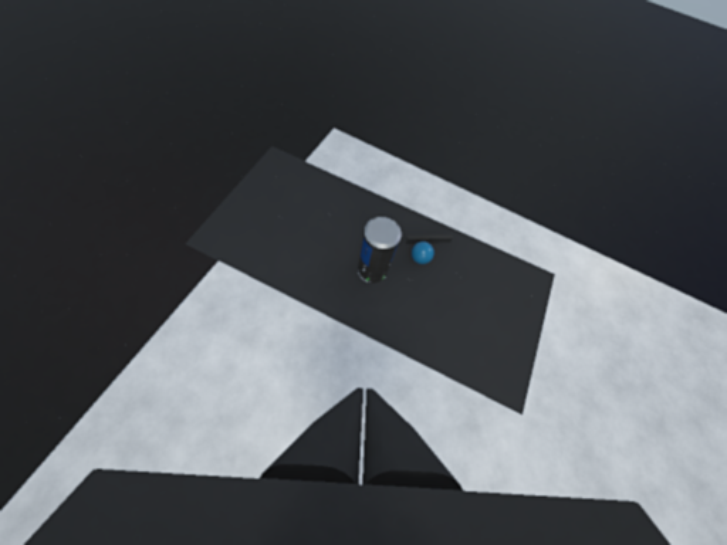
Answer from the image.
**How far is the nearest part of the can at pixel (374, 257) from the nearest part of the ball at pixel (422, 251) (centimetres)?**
4.9 centimeters

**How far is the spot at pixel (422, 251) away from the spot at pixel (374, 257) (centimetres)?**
12.1 centimeters

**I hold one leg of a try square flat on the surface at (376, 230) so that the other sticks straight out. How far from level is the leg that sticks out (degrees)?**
89 deg

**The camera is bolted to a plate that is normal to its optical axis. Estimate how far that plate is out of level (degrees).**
25 deg

